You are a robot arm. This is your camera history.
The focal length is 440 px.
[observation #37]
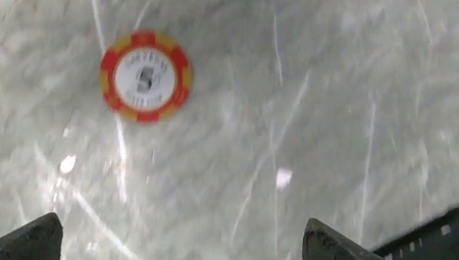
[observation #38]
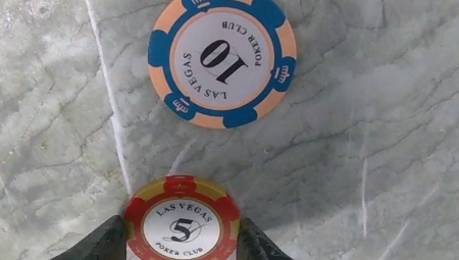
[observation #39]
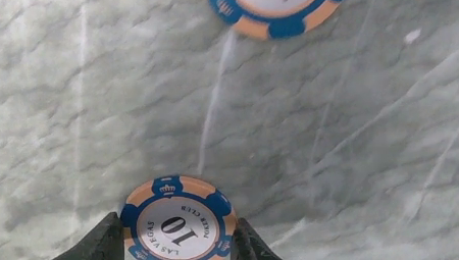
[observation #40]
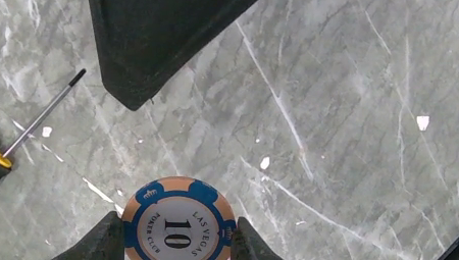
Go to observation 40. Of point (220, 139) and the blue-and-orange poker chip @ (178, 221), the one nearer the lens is the blue-and-orange poker chip @ (178, 221).
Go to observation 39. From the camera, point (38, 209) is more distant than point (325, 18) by 2 cm.
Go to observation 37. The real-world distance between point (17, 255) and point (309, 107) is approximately 15 cm.
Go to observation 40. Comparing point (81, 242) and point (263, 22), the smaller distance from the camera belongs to point (81, 242).
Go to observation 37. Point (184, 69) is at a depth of 20 cm.
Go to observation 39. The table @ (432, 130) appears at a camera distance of 14 cm.
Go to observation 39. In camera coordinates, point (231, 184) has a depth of 15 cm.
